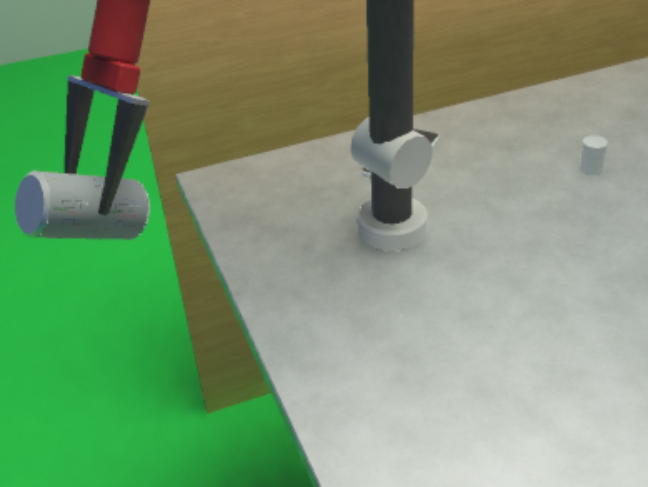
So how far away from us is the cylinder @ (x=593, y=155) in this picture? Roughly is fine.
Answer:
It's roughly 126 cm from the lens.
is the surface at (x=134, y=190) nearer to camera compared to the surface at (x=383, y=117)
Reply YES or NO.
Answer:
YES
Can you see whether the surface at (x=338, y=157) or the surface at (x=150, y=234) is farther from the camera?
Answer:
The surface at (x=150, y=234) lies farther out.
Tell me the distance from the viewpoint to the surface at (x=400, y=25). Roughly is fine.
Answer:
It's about 98 cm away.
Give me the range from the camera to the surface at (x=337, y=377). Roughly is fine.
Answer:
Looks like 97 cm.
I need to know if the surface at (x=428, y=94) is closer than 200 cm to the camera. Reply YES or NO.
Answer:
YES
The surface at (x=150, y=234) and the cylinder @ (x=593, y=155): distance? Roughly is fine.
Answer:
Around 166 cm, point to point.
